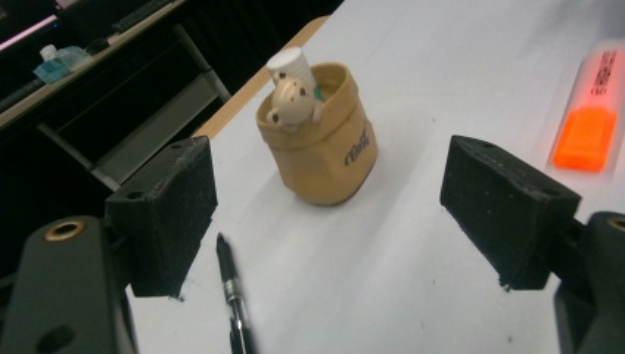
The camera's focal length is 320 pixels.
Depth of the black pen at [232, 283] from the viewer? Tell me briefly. About 22.5 cm from the camera.
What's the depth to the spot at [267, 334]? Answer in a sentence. I'd estimate 19.8 cm.
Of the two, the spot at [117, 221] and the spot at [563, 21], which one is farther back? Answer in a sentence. The spot at [563, 21] sits farther back.
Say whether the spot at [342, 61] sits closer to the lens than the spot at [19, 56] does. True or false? True
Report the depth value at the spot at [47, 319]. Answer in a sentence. The depth is 4.9 cm.
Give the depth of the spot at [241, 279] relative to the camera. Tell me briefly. Close to 23.6 cm.
